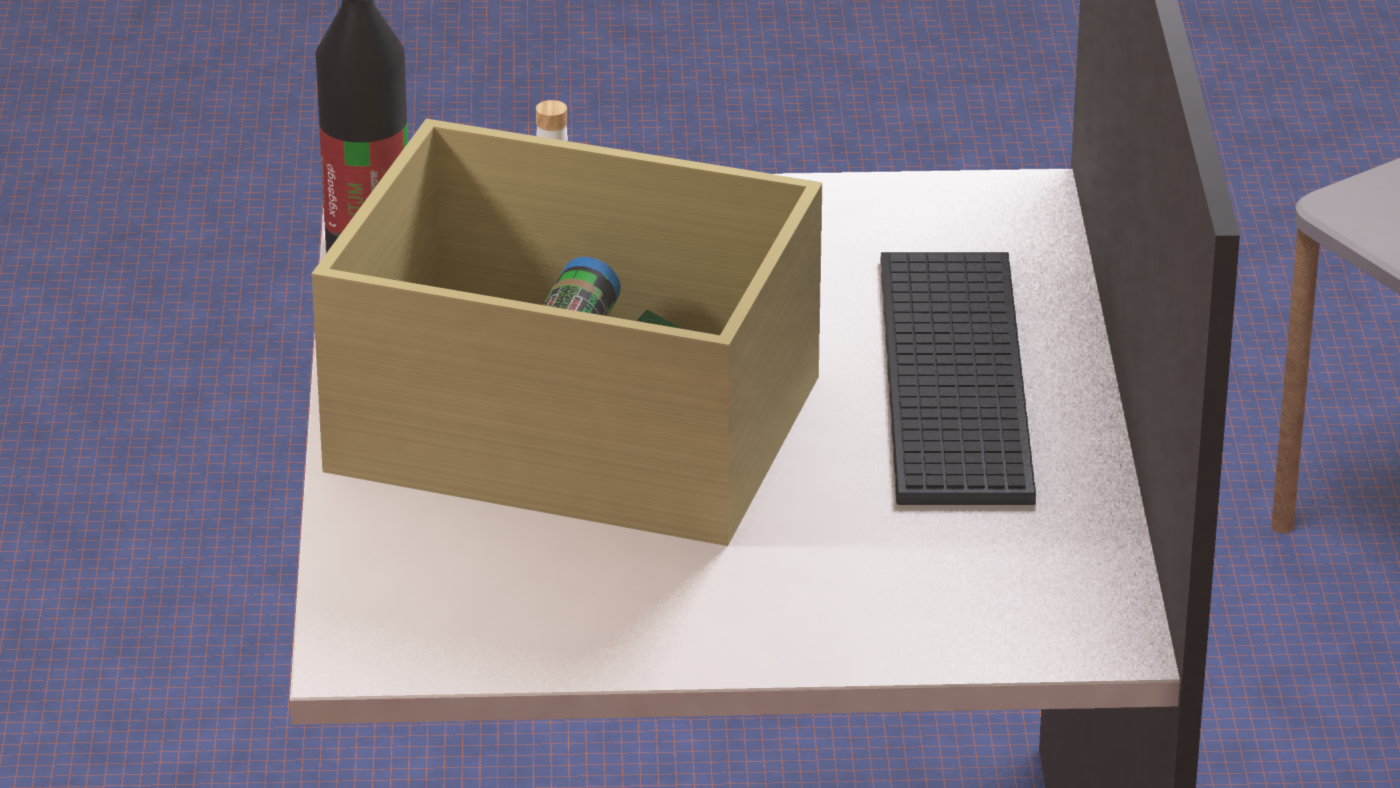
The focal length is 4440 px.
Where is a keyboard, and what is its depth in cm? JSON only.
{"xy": [955, 380], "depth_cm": 429.5}
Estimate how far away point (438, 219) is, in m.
4.349
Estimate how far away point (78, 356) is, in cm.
579.3
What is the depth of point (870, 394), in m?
4.300
